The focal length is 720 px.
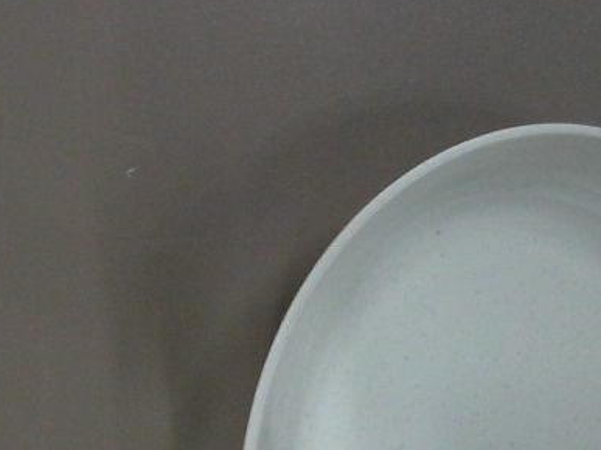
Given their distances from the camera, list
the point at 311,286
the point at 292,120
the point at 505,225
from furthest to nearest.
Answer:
the point at 505,225
the point at 292,120
the point at 311,286

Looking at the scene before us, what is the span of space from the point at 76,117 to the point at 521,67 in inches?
5.70

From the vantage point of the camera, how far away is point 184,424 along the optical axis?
0.658 ft

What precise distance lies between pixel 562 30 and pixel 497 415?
130mm

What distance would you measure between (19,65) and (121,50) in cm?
2.7

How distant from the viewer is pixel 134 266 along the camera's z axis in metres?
0.20

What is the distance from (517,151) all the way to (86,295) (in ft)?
0.44

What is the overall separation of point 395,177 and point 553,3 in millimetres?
84

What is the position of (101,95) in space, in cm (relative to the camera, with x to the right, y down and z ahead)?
(-5.3, -3.5, 19.2)

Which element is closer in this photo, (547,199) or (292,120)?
(292,120)

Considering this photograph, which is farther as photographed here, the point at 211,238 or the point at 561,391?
the point at 561,391

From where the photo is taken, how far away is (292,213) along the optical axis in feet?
0.70

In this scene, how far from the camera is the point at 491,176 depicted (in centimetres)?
22.6

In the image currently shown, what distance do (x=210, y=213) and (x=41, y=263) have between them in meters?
0.05

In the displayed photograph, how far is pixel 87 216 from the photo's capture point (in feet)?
0.63

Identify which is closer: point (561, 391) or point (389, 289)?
point (389, 289)

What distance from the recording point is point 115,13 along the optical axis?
0.19 meters

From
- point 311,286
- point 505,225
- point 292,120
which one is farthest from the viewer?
point 505,225

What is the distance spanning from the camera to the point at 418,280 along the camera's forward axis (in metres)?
0.23

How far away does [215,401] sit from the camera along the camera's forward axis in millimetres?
204

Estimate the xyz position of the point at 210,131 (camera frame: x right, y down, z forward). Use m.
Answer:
(-0.026, -0.027, 0.204)

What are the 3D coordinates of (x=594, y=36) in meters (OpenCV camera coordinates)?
(0.100, -0.065, 0.256)

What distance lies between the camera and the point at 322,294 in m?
0.20
